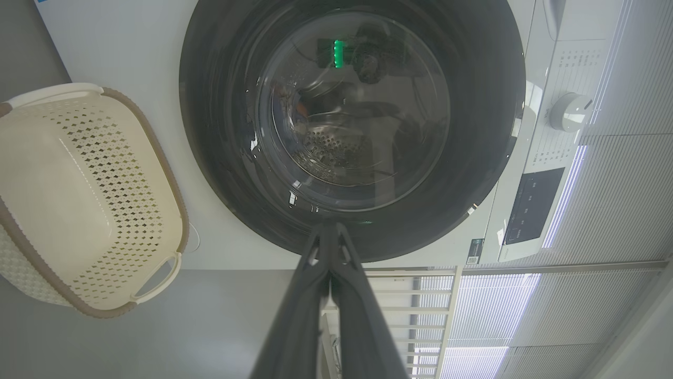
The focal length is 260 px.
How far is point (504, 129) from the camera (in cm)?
35.0
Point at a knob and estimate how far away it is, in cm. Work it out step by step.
Location: (573, 107)
Endpoints: (565, 131), (577, 94)
Size in the image = sqrt((577 - 565)**2 + (131 - 94)**2) = 39 px
Real size ~ 5.5 cm
Depth = focal length * real size / size in the image = 260 * 5.5 / 39 = 36.7 cm
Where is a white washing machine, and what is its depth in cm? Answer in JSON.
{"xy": [293, 86], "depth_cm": 39.1}
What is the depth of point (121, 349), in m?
0.475
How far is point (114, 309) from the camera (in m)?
0.339
